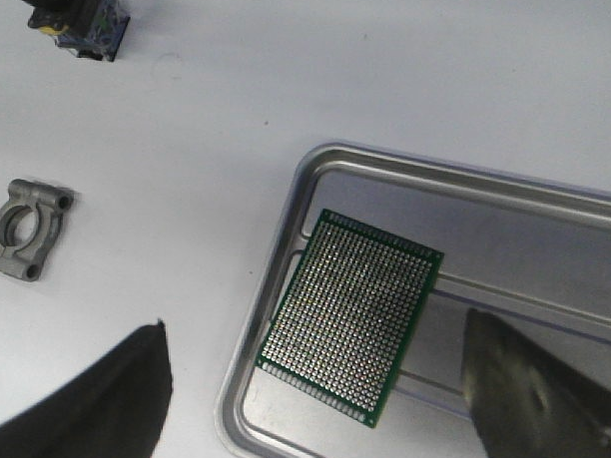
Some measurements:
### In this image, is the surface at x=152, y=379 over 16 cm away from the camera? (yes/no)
no

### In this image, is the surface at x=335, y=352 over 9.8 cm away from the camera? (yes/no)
yes

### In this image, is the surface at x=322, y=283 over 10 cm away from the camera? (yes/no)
yes

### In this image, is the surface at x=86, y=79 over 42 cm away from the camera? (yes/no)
no

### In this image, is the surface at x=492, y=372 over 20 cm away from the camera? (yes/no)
no

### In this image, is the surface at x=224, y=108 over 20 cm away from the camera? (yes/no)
yes

